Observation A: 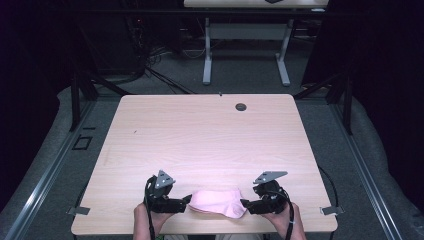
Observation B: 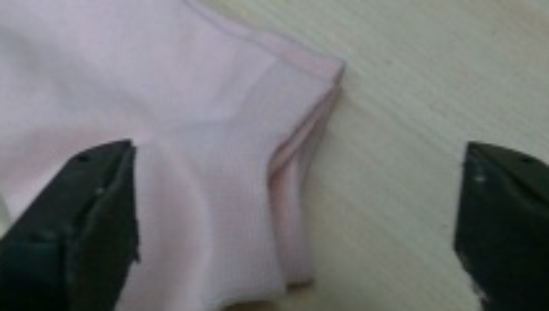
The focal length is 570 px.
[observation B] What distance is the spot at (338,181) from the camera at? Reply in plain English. Roughly 16.1 cm.
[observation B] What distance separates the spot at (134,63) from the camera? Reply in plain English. About 17.4 cm from the camera.
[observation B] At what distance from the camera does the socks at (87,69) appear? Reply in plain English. 17.6 cm.
